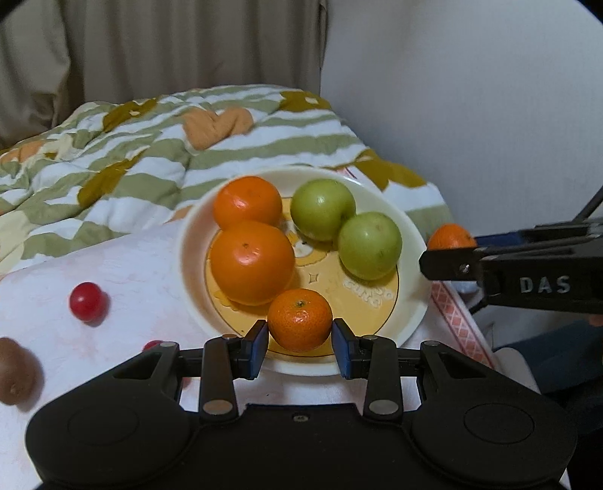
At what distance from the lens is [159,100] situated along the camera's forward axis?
0.834 m

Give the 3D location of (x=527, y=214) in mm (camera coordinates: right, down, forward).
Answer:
(506, -109, 475)

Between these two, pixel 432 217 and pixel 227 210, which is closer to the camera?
pixel 227 210

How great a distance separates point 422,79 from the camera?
619 millimetres

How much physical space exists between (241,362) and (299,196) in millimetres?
154

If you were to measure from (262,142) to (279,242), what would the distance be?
606 millimetres

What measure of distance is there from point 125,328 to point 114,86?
4.162ft

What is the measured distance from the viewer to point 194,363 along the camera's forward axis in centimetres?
9.9

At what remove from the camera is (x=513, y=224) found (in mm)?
519

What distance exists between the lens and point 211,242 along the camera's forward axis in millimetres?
232

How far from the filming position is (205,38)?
2.831 feet

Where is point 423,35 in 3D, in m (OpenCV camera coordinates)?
(0.339, -0.631, 0.535)

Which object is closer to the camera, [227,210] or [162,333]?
[162,333]

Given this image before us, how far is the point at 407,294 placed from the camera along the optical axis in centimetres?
21.0

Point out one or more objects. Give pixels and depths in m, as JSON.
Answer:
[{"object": "cream bowl", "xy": [411, 241], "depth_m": 0.231}, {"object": "small mandarin", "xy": [300, 324], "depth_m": 0.140}, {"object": "white cloth", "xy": [143, 271], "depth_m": 0.216}]

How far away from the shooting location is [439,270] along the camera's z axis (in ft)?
0.434

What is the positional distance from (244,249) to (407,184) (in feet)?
1.300
